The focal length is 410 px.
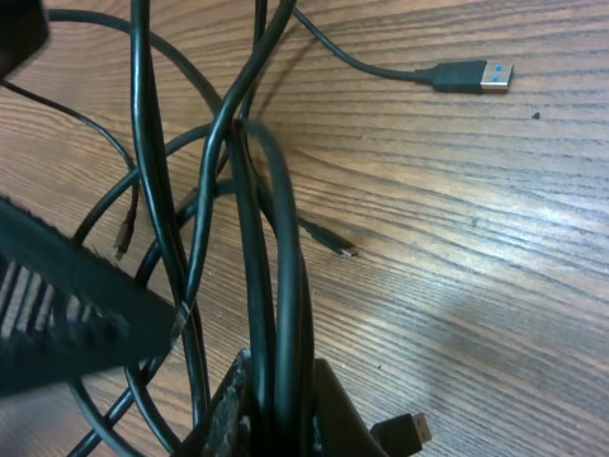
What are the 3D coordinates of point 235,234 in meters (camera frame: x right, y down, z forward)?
(-0.047, 0.004, 0.279)

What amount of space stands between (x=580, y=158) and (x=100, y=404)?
36.4cm

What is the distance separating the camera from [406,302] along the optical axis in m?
0.221

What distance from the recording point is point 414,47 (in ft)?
0.771

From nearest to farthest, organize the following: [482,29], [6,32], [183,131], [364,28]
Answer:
1. [6,32]
2. [482,29]
3. [364,28]
4. [183,131]

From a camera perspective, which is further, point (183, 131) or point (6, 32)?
point (183, 131)

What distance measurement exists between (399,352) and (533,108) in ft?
0.461

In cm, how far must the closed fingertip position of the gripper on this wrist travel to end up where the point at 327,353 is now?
14.8

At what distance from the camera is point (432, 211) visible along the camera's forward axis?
22.0 cm

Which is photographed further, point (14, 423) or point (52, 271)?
point (14, 423)

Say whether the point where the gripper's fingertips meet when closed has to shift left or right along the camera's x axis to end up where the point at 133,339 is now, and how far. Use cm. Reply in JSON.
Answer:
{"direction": "left", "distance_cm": 4.5}

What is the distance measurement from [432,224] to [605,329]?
0.288ft

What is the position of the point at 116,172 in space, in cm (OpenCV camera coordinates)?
(-16.1, -4.8, 34.7)

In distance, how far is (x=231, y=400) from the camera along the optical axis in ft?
0.222

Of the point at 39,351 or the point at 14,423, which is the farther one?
the point at 14,423

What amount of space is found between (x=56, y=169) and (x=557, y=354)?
0.423 m

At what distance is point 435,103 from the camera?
0.739 ft

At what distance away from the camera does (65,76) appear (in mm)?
401

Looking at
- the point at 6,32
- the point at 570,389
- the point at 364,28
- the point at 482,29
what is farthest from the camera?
the point at 364,28

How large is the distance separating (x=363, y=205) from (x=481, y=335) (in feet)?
0.302

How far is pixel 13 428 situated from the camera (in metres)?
0.377

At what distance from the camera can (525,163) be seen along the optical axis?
0.202 meters

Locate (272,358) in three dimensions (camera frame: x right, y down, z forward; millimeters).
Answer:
(-6, 24, 76)

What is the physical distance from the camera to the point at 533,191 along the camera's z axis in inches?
7.82

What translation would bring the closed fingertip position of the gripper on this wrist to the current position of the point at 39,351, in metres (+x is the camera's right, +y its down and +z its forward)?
(-0.064, -0.004, 0.005)

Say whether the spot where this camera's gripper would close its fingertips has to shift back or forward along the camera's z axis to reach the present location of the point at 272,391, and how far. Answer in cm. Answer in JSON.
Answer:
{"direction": "back", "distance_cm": 2.0}

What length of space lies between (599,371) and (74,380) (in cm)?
20.2
